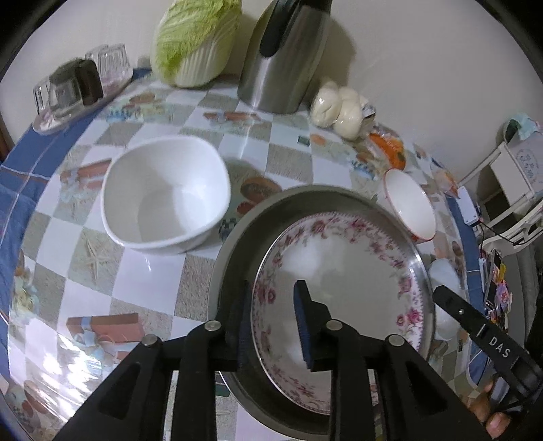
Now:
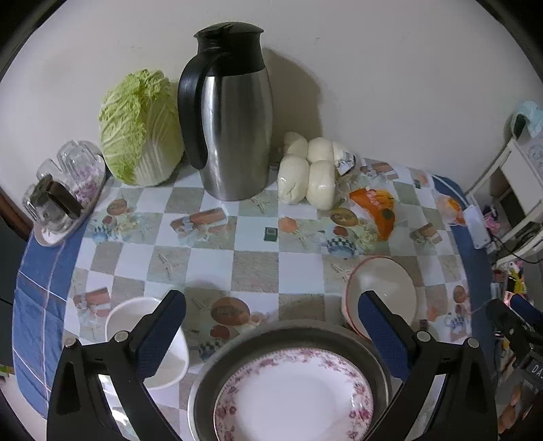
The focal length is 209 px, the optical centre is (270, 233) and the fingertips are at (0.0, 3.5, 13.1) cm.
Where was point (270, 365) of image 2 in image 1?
[319, 235]
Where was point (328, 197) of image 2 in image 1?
[356, 124]
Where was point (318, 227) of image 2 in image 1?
[344, 149]
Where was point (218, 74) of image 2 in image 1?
[301, 4]
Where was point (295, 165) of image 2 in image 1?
[332, 93]
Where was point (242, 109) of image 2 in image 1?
[305, 38]
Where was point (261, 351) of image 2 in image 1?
[317, 211]
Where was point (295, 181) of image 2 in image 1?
[332, 104]
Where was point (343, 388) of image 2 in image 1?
[388, 283]
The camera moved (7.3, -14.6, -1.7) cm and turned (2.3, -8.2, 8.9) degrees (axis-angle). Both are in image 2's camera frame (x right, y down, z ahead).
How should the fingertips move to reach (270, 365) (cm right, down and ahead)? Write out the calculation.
In image 1: (319, 235)
Lens distortion: too large to triangulate
Depth ~ 19.9 cm
Right of the camera ~ -0.1 cm
Down from the camera ~ 14.8 cm
From the fingertips = (right, down, depth) - fingertips = (-0.1, 14.8, 19.9) - (0.0, 3.5, 13.1) = (-0.1, 11.3, 6.8) cm
Would the fingertips close on that exact spot? no
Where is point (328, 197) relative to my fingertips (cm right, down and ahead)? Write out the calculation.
In image 1: (356, 124)
Lens distortion: too large to triangulate
Depth ~ 30.6 cm
Right of the camera ~ 8.7 cm
Down from the camera ~ -5.4 cm
From the fingertips = (right, down, depth) - fingertips = (8.7, -5.4, 30.6) - (0.0, 3.5, 13.1) = (8.7, -8.9, 17.5) cm
Would the fingertips close on that exact spot? no
